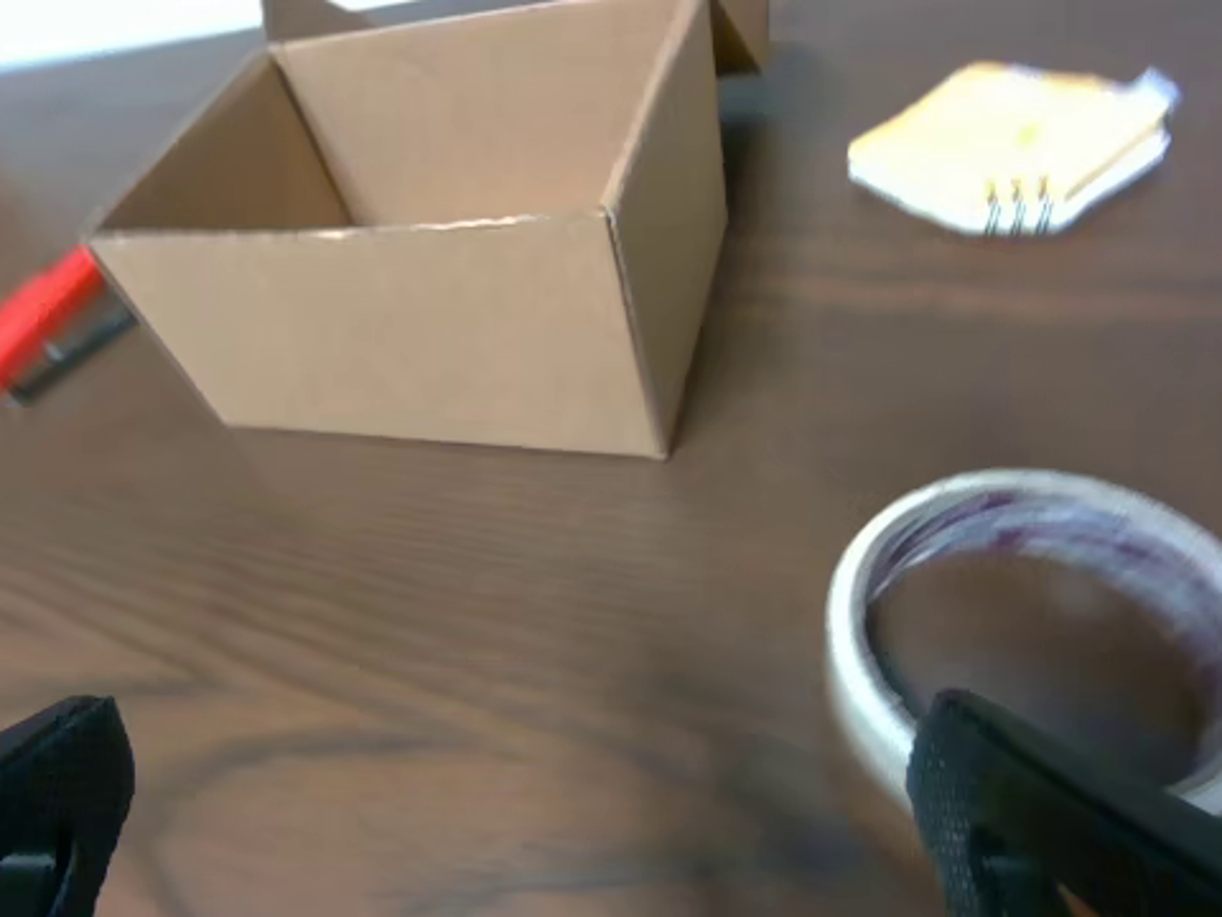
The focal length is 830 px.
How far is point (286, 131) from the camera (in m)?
0.362
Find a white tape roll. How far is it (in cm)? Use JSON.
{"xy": [1073, 520], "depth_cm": 21.1}
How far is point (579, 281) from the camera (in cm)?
22.6
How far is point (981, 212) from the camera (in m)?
0.300
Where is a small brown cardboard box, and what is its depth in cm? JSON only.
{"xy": [406, 250], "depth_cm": 23.2}
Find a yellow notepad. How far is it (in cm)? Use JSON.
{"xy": [1022, 141], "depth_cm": 30.8}
